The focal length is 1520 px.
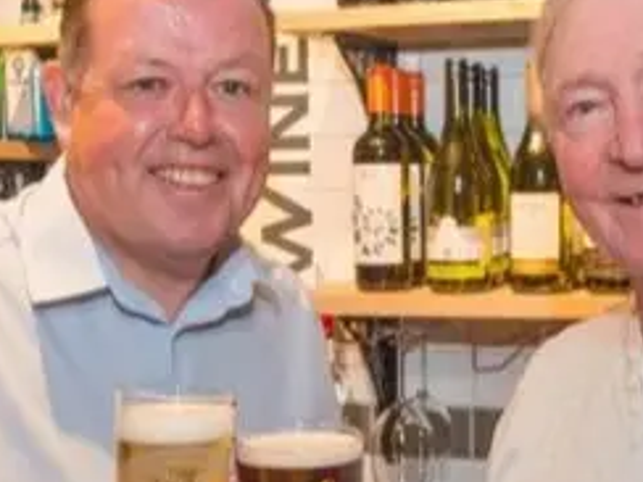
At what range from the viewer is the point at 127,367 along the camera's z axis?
4.92 feet

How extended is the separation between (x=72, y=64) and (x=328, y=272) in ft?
4.55

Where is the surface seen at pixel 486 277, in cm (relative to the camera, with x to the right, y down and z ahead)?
(26, 6, 239)

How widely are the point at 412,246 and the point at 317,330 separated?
0.77 metres

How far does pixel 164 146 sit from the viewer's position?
1.42m

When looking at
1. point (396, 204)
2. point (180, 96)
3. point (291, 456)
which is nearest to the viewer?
point (291, 456)

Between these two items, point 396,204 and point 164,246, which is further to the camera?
point 396,204

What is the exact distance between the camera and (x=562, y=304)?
2.27 metres

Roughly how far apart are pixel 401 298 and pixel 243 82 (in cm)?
97

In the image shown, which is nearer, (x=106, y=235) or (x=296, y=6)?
(x=106, y=235)

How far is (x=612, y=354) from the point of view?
56.3 inches

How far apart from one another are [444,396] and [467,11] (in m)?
0.76

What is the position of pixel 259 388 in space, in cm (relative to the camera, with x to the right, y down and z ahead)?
(-7, 16, 160)

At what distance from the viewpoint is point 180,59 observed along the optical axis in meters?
1.41

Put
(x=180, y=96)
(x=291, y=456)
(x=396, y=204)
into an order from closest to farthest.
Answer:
(x=291, y=456), (x=180, y=96), (x=396, y=204)

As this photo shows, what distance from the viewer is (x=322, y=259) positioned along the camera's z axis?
282 cm

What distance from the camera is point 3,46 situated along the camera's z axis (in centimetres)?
274

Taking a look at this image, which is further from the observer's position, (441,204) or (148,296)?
(441,204)

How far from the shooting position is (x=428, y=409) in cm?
271

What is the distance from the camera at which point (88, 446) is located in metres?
1.45

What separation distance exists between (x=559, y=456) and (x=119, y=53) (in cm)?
54

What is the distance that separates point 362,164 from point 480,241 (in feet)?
0.74

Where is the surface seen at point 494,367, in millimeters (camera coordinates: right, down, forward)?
(307, 225, 2692)
